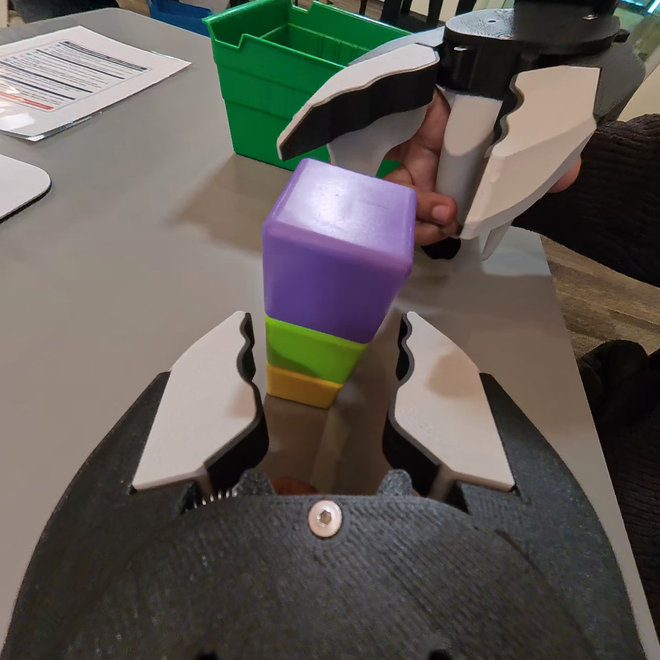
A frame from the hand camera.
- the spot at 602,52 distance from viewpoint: 11.1 cm
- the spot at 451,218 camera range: 16.6 cm
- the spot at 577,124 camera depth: 8.4 cm
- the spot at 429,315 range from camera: 23.6 cm
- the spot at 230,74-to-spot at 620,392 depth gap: 3.9 cm
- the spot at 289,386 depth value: 15.3 cm
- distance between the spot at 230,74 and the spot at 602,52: 26.8 cm
